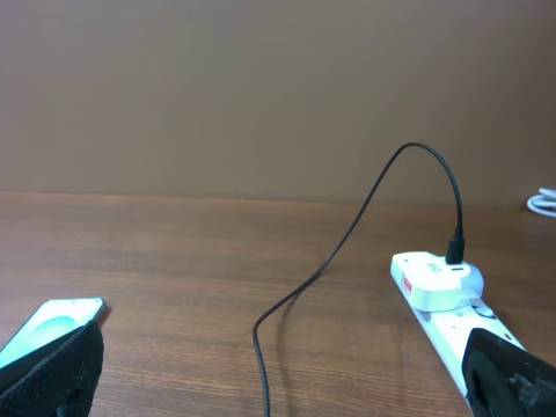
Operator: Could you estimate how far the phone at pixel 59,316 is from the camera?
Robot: 36.4 centimetres
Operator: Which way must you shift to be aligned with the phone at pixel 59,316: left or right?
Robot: left
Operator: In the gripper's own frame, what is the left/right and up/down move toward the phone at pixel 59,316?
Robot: left: 22.0 centimetres, then down: 17.7 centimetres
